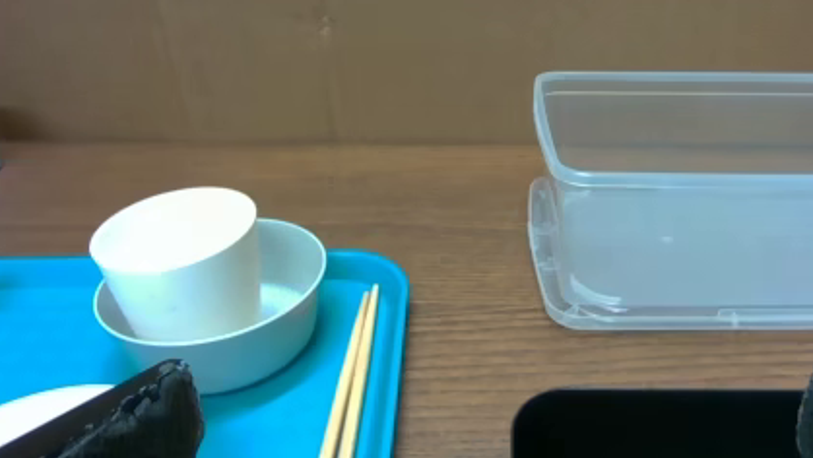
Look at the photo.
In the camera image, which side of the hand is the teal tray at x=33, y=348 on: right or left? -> Left.
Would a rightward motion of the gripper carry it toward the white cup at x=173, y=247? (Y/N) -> N.
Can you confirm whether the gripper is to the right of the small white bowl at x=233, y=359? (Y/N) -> Y.
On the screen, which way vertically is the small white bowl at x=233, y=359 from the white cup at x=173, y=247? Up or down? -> Down.
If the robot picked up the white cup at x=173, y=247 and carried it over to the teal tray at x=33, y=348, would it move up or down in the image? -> Down.
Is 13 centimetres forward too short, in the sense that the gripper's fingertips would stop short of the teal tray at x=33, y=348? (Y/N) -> Y.
